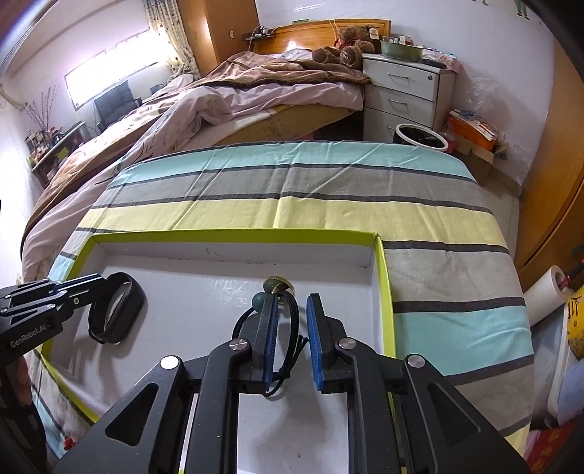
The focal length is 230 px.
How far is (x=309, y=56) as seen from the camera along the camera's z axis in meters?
1.115

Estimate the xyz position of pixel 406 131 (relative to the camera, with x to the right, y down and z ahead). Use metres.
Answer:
(0.512, -0.504, 0.806)

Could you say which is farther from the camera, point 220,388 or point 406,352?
point 406,352

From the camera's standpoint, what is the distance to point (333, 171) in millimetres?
223

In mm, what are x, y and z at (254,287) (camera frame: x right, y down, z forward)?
(-24, 29, 149)

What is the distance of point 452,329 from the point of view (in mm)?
110

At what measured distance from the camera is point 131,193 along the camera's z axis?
272mm

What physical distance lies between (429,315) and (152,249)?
0.220 m

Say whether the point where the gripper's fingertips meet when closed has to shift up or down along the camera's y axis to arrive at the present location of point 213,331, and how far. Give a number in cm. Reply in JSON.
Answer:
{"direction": "down", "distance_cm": 2.0}

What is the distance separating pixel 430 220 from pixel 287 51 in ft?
6.353

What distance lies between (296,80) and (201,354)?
1.031 meters

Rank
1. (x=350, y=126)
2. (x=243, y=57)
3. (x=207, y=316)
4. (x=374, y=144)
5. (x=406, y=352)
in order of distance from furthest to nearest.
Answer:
(x=243, y=57)
(x=350, y=126)
(x=374, y=144)
(x=207, y=316)
(x=406, y=352)

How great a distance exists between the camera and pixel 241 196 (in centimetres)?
21.8

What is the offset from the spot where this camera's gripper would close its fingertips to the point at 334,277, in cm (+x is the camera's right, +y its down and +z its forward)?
(2.8, -1.5, 1.7)

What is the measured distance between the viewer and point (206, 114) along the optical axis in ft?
2.043

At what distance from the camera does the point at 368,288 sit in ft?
0.454

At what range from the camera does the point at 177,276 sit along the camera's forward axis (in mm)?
163

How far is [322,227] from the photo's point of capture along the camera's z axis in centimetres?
18.0

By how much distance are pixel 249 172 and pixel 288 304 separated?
0.172 meters

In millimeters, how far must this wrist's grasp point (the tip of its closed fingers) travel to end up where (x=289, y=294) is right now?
8

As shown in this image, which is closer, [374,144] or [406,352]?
[406,352]

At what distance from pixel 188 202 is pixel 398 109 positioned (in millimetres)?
1068

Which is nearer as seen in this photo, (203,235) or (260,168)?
(203,235)

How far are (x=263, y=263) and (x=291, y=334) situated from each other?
2.28 inches

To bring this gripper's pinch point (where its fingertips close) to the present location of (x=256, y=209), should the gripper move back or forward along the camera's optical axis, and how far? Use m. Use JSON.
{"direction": "forward", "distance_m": 0.074}

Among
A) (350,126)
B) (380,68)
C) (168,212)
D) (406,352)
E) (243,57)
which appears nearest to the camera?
(406,352)

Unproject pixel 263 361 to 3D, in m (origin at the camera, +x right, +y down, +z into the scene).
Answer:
(-0.009, 0.040, 0.070)
